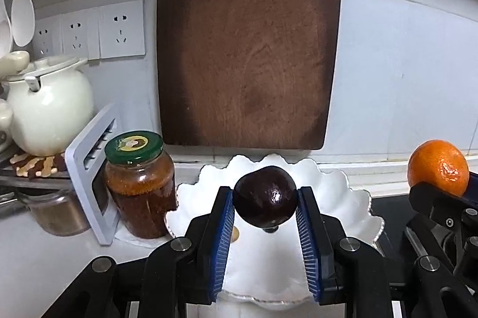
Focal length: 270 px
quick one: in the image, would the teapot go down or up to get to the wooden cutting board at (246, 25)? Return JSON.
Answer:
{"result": "up"}
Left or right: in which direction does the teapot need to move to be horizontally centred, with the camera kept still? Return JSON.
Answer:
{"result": "right"}
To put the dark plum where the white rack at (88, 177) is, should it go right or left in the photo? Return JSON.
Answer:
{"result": "left"}
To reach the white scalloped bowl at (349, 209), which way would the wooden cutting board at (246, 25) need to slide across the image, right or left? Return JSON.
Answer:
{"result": "right"}
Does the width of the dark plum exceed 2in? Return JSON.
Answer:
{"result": false}
